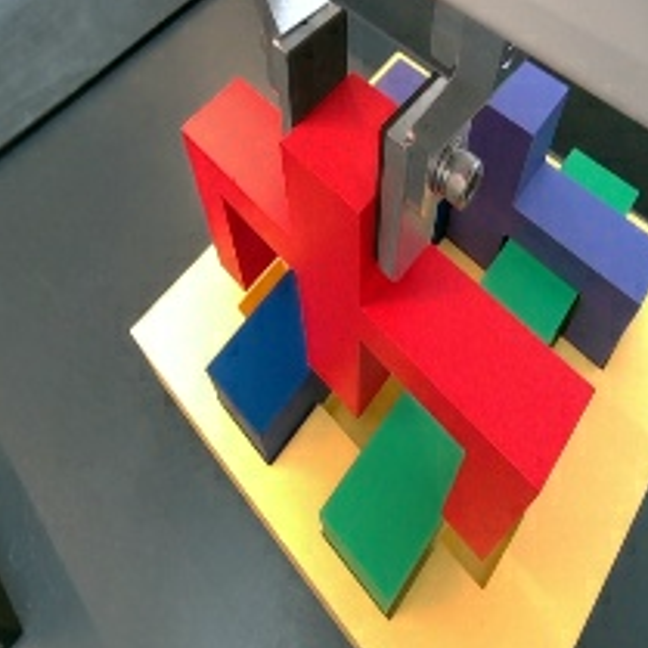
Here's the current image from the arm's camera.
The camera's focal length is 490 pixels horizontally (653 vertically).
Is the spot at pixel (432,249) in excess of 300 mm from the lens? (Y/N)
N

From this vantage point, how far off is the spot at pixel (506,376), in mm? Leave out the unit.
143

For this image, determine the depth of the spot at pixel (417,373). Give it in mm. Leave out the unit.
149

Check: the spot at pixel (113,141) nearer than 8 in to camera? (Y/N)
N

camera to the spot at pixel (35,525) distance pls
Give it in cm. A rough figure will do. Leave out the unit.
28

